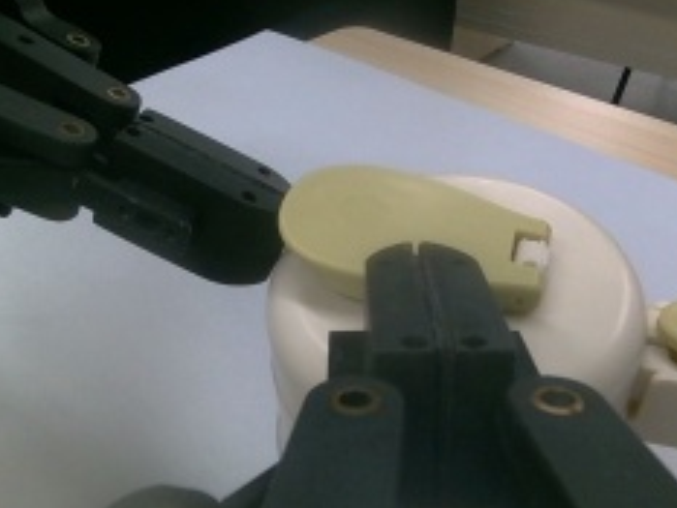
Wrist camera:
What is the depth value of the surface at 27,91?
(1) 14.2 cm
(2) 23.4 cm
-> 1
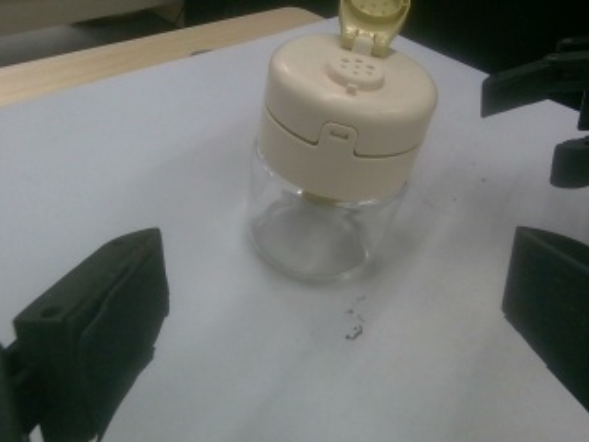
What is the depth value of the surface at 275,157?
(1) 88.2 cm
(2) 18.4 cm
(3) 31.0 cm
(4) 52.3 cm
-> 2
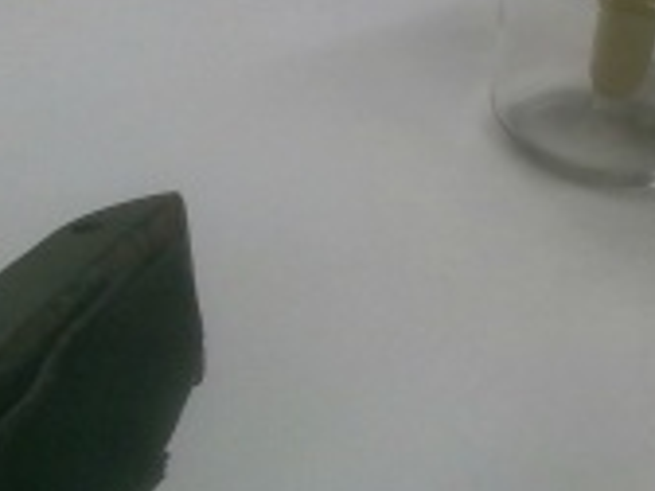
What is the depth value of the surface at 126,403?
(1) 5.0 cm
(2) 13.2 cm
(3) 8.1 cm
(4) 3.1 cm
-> 3
